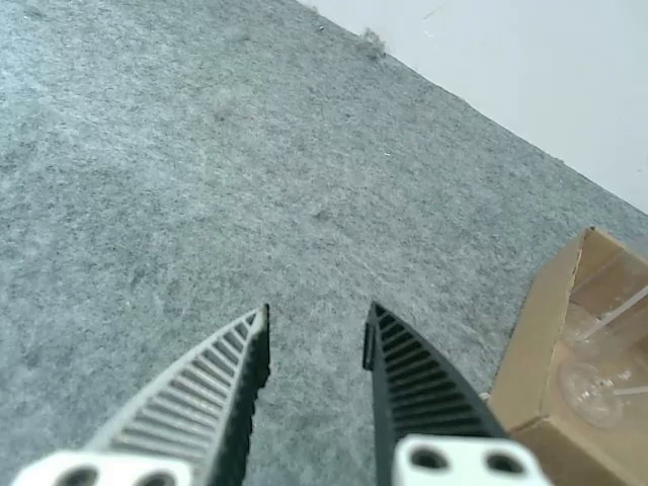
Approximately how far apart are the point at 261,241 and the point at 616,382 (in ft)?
0.870

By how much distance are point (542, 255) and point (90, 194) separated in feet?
1.112

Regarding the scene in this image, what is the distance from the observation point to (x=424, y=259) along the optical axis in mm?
327

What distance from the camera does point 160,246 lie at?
0.887 feet

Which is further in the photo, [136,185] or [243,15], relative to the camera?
[243,15]

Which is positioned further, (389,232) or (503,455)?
(389,232)

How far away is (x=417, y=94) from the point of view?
0.465 metres

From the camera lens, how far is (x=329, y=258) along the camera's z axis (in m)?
0.299

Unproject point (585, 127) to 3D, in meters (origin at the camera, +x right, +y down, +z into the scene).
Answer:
(0.284, -0.130, 0.492)

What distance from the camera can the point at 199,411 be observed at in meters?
0.092

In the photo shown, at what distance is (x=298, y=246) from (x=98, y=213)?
122 mm

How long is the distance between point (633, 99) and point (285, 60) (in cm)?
35.1

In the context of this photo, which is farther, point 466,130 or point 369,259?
point 466,130

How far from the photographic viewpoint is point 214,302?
25.9 cm

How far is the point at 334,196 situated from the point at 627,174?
361mm

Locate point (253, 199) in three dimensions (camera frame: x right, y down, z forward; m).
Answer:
(-0.046, -0.032, 0.309)

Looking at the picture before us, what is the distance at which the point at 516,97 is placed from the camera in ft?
1.668

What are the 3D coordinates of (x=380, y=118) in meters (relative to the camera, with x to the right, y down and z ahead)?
(0.054, -0.117, 0.415)

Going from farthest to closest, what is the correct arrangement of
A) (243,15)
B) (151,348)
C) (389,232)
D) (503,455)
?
(243,15)
(389,232)
(151,348)
(503,455)

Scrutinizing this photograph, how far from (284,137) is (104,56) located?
0.511ft

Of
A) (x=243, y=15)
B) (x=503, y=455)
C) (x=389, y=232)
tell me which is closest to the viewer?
(x=503, y=455)

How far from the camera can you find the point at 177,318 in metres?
0.246

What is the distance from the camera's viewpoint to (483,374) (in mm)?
287
